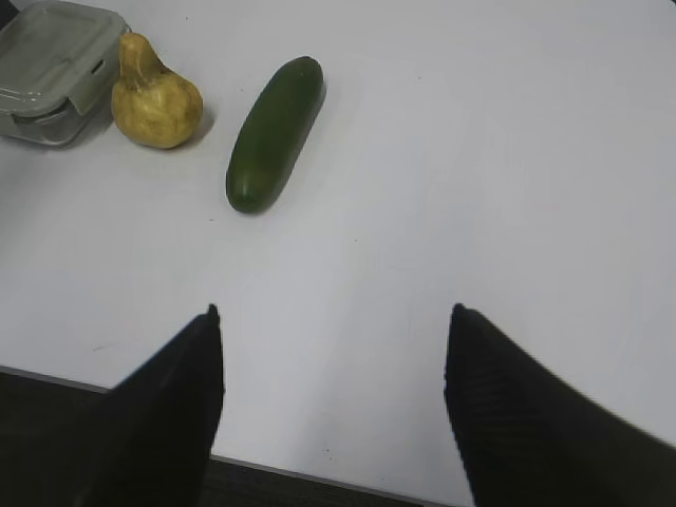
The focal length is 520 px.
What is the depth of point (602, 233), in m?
0.410
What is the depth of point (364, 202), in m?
0.426
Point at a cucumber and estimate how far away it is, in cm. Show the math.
Pixel: (273, 133)
Endpoints: (245, 121), (302, 147)
Span in the image = √((302 - 245)² + (147 - 121)²) = 63 px
Physical span ≈ 5.5 cm
Distance = focal length · physical span / span in the image = 520 · 5.5 / 63 = 45.4 cm
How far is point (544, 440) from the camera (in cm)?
7.3
